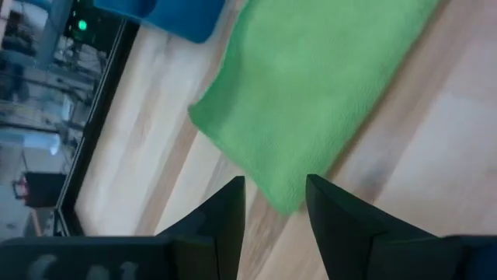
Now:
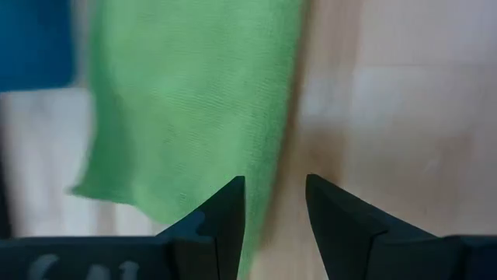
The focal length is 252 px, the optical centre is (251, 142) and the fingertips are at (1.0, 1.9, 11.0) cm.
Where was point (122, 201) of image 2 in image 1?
[207, 134]
